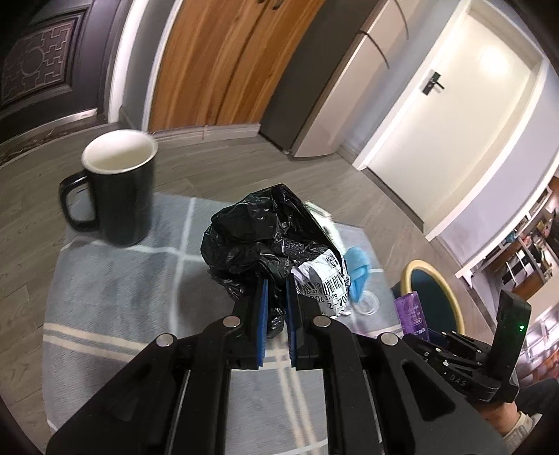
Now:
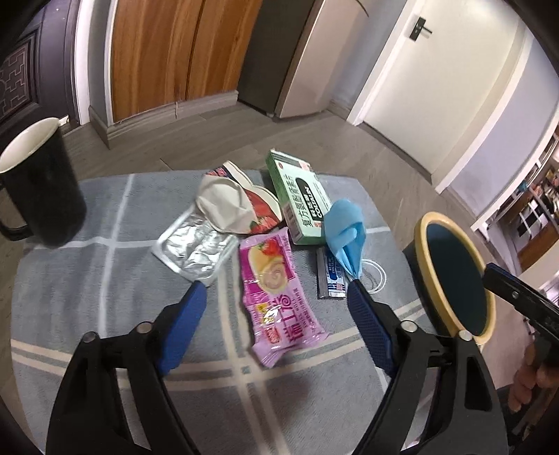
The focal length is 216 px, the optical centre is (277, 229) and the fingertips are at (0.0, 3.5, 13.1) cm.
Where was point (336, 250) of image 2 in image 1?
[350, 282]
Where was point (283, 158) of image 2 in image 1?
[315, 209]
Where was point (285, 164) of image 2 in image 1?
[315, 214]
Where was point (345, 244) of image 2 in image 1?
[355, 278]
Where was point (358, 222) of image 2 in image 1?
[366, 264]
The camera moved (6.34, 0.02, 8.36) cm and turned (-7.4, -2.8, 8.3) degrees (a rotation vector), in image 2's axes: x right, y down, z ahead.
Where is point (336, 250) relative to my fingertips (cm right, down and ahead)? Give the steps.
In image 1: (350, 282)
Lens distortion: too large to triangulate
Depth ~ 18.7 cm
Right of the camera ~ 5.4 cm
Down from the camera ~ 1.9 cm
Offset = (right, down, depth) - fingertips = (5.4, 1.9, 18.7) - (0.0, 3.5, 13.1) = (5.4, -1.6, 5.6) cm
Between the fingers? no
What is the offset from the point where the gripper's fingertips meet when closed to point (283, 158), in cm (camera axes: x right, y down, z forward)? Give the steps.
In image 1: (315, 209)
Lens distortion: small
Corrected for the turn = (315, 209) rotated by (7.4, 2.8, -8.3) degrees = (321, 174)
Shift in x = 321 - 283 = 38 px
Pixels from centre = 321 - 277 = 44 px
Depth = (focal length * move right - pixels from centre * move ahead) / shift = (216 * 6.34 - 44 * 8.36) / 38 = (1369.44 - 367.84) / 38 = 1001.6 / 38 = 26.4 cm
Right of the camera ~ 0.8 cm
Down from the camera ~ -9.0 cm
Offset = (right, down, depth) - fingertips = (0.8, -9.0, 26.4) - (0.0, 3.5, 13.1) = (0.8, -12.5, 13.3) cm
Between the fingers? no
